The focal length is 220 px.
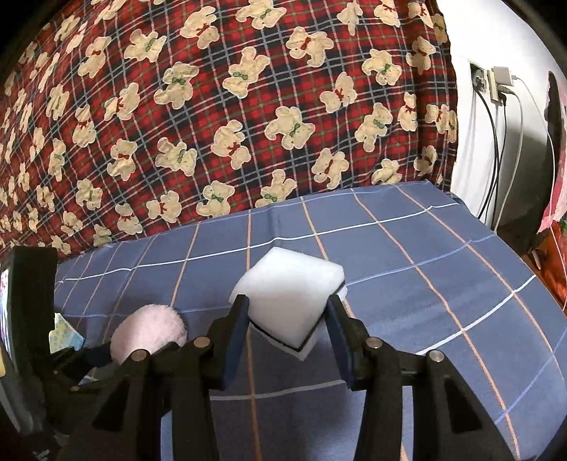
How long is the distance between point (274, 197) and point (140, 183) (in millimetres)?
238

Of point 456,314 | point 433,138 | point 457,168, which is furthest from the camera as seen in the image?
point 457,168

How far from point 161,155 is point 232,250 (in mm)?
198

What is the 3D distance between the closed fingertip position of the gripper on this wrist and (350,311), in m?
0.07

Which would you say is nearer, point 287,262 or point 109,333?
point 287,262

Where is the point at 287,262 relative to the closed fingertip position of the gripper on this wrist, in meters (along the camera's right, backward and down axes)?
(0.000, -0.005, -0.025)

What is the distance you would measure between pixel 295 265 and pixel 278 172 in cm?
24.8

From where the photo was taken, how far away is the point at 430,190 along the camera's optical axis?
12.86 inches

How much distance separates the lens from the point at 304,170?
0.34 m

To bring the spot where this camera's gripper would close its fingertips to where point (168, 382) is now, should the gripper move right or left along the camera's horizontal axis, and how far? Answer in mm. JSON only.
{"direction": "left", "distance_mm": 46}

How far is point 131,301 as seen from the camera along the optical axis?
0.713 feet

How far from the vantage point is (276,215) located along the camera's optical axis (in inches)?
12.97

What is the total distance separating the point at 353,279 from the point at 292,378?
0.11 m

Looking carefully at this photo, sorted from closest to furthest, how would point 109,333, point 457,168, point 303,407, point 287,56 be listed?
point 303,407 → point 109,333 → point 287,56 → point 457,168

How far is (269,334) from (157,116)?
1.090ft

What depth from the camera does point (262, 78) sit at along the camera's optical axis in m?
0.25

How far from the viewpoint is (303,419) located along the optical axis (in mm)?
108

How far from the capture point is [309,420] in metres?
0.11

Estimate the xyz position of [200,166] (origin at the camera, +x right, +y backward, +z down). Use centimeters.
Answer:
(-13.8, -31.5, -12.4)

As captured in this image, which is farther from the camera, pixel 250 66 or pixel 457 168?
pixel 457 168

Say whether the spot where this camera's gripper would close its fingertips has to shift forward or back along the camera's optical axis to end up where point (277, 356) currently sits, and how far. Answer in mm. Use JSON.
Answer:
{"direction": "forward", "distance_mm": 22}

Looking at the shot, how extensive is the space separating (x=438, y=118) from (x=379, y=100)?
0.400 ft

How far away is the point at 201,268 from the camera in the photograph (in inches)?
10.03

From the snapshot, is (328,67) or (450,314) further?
(328,67)

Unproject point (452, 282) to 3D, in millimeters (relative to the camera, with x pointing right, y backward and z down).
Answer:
(169, -172, 39)

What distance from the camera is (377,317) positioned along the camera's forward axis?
0.541 ft

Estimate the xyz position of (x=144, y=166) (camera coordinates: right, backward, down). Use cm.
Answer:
(-23.2, -28.6, -12.7)
